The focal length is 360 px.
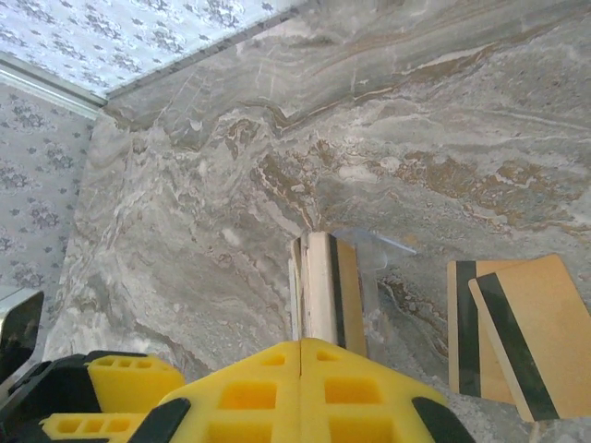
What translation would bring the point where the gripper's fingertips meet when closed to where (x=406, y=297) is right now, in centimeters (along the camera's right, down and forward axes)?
(7.9, 2.0, 17.0)

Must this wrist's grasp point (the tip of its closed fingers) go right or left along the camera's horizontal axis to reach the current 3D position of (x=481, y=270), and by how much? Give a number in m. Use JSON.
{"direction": "right", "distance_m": 0.121}

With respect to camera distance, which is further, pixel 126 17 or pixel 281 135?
pixel 126 17

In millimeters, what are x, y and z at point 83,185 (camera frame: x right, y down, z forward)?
(-396, -67, 665)

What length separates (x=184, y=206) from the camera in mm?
457

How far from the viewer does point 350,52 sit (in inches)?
13.58

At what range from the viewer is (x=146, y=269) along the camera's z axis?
0.480m

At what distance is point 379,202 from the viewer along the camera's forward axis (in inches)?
11.54

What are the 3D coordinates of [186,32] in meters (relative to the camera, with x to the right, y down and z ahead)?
(-0.148, -0.255, 0.481)

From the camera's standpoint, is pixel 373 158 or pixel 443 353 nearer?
pixel 443 353

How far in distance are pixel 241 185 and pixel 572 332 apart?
31.1 centimetres

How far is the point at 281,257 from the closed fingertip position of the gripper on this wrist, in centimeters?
25.0

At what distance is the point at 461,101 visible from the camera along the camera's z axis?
27.0 centimetres

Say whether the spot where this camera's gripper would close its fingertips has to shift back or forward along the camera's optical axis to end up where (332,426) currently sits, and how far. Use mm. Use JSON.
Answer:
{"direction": "back", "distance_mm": 36}

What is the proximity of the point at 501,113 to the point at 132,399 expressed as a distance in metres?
0.320

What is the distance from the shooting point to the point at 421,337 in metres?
0.251

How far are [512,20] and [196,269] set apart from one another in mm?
373

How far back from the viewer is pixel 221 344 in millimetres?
367

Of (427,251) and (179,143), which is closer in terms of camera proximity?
(427,251)

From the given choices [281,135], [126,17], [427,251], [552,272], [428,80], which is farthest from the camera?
[126,17]

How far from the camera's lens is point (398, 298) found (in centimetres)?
26.7

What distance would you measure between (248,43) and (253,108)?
0.319 feet

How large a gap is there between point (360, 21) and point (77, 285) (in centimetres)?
57.8

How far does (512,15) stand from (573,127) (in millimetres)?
100

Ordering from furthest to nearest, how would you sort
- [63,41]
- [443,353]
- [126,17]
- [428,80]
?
[63,41]
[126,17]
[428,80]
[443,353]

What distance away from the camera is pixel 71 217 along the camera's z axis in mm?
706

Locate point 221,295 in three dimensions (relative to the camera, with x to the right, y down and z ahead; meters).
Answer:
(-0.080, 0.078, 0.382)
